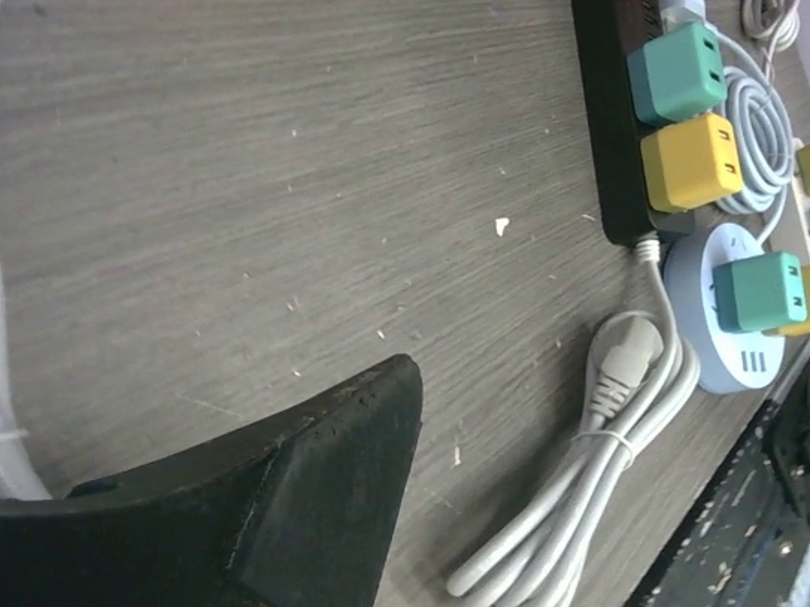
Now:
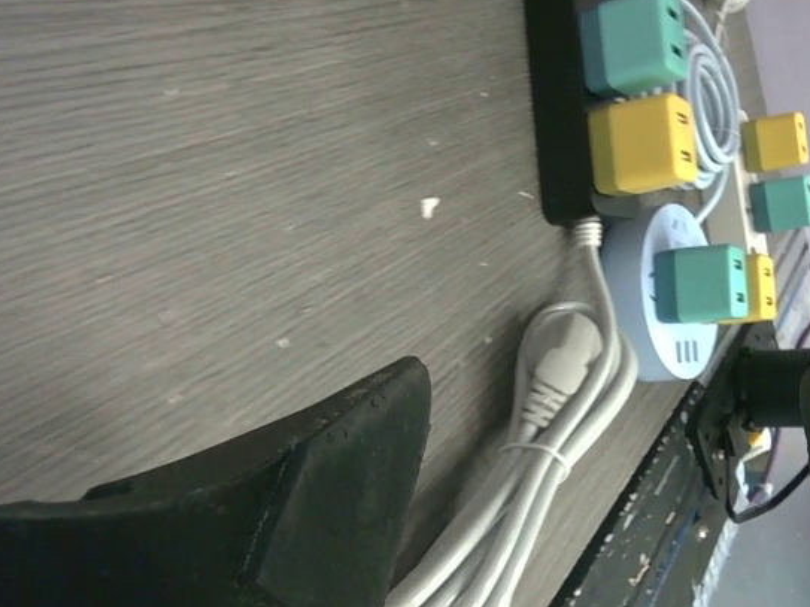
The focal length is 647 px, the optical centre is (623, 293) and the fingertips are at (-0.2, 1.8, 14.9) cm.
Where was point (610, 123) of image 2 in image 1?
[659, 145]
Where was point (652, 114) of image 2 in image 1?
[695, 132]
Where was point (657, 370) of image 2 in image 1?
[725, 380]
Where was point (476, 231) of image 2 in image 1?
[545, 247]
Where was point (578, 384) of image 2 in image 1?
[641, 378]
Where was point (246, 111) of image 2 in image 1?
[350, 146]
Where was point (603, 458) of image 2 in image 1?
[676, 463]
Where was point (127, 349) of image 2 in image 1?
[262, 330]
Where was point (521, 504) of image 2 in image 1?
[589, 480]
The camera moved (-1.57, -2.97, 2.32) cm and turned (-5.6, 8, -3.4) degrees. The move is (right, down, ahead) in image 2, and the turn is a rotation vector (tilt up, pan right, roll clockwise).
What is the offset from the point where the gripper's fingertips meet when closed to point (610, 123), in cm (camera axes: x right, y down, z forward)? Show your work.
Same point in image 1: (659, 145)
Lens distortion: small
With the camera's turn undone = (659, 145) rotated by (5.6, -8, 3.4) degrees = (579, 76)
Disparity in y = 76 - 123 = -47 px
Pixels from centre = 76 - 293 = -217 px
Depth = (focal length · move down - pixels from centre · move ahead) / disparity = (647 · (-2.97) - (-217) · 2.32) / (-47) = (-1921.59 - (-503.44)) / (-47) = -1418.15 / (-47) = 30.2 cm
Right of the camera = (x - centre x) · depth / focal length = (610 - 623) · 30.2 / 647 = -0.6 cm
Down from the camera = (y - centre y) · depth / focal length = (123 - 293) · 30.2 / 647 = -7.9 cm
From the fingertips = (right, down, depth) - fingertips = (-0.6, -7.9, 30.2) - (-0.2, 1.8, 14.9) = (-0.4, -9.7, 15.3) cm
Between the fingers? no
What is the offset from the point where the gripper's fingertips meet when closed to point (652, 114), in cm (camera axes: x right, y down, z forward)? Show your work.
Same point in image 1: (695, 132)
Lens distortion: small
With the camera's turn undone = (695, 132) rotated by (5.6, -8, 3.4) degrees = (617, 66)
Disparity in y = 66 - 114 = -48 px
Pixels from centre = 66 - 293 = -227 px
Depth = (focal length · move down - pixels from centre · move ahead) / disparity = (647 · (-2.97) - (-227) · 2.32) / (-48) = (-1921.59 - (-526.64)) / (-48) = -1394.95 / (-48) = 29.1 cm
Right of the camera = (x - centre x) · depth / focal length = (652 - 623) · 29.1 / 647 = 1.3 cm
Down from the camera = (y - centre y) · depth / focal length = (114 - 293) · 29.1 / 647 = -8.1 cm
From the fingertips = (right, down, depth) - fingertips = (1.3, -8.1, 29.1) - (-0.2, 1.8, 14.9) = (1.5, -9.9, 14.2) cm
Between the fingers? no
